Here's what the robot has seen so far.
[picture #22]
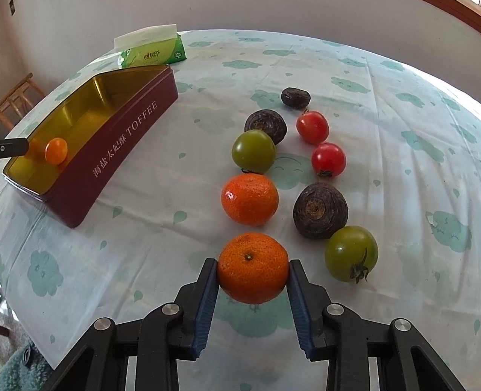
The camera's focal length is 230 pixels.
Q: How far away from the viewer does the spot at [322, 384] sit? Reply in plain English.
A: Looks like 4.0 inches.
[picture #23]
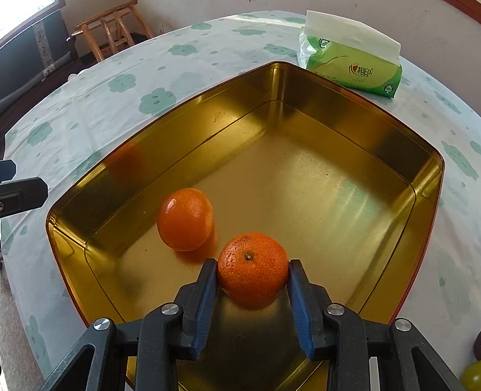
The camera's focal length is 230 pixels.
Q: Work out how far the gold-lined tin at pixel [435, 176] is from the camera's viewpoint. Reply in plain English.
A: It's roughly 5.2 inches from the lens.
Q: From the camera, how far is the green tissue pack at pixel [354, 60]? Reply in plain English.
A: About 8.7 inches.
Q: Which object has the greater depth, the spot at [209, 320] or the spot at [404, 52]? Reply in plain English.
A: It's the spot at [404, 52].
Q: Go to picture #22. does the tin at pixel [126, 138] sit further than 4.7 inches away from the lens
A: yes
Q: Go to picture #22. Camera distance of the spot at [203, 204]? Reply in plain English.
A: Around 7.5 inches.
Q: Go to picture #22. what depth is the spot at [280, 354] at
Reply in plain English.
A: I'd say 4.6 inches.
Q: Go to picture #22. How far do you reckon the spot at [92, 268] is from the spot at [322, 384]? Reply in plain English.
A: It comes to 7.6 inches.
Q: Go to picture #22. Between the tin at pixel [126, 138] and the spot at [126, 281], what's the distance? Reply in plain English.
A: About 6.1 inches.
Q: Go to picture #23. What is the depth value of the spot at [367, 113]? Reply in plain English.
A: 6.5 inches.
